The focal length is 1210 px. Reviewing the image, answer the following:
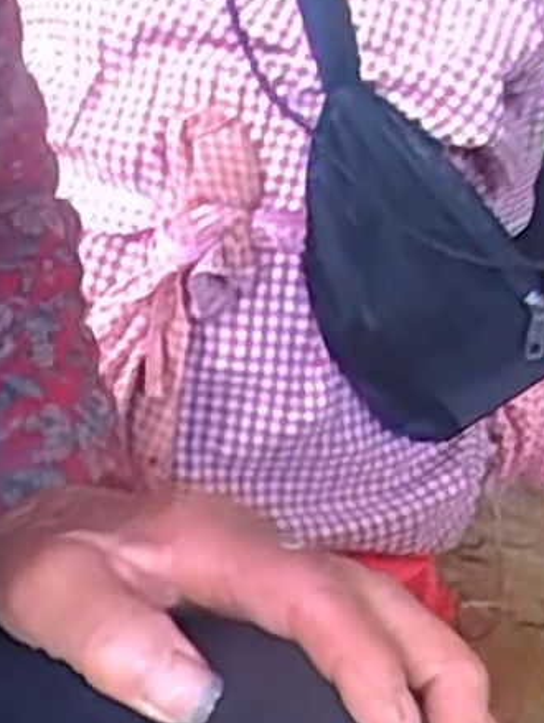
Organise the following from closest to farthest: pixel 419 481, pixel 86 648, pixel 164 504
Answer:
pixel 86 648 < pixel 164 504 < pixel 419 481

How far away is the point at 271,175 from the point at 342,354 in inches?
4.78

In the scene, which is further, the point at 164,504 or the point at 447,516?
the point at 447,516

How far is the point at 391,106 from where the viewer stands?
0.766 meters

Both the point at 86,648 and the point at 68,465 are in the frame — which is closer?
the point at 86,648

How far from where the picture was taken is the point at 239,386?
78.1 centimetres

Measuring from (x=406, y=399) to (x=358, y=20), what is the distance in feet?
0.788

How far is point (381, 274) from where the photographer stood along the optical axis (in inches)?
29.29

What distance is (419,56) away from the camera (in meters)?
0.779

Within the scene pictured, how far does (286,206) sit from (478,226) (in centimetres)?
11.8

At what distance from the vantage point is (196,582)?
0.994 ft

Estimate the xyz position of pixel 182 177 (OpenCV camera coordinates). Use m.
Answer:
(-0.056, -0.113, 0.755)

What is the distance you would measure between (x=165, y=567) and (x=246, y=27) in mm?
538

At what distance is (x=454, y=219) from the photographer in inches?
30.22

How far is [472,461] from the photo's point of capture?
904mm

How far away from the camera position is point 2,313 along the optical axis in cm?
39.5

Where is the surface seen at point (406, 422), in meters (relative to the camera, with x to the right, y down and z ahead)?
(0.087, 0.040, 0.807)

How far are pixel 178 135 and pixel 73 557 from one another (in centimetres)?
49.5

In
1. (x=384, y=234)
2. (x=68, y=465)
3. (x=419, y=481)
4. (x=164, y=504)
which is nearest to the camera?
(x=164, y=504)

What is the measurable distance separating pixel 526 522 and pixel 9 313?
883 mm

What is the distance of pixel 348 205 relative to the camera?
2.422 feet

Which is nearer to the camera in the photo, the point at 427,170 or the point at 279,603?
the point at 279,603

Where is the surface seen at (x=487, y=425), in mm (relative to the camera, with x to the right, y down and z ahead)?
(161, 49, 935)
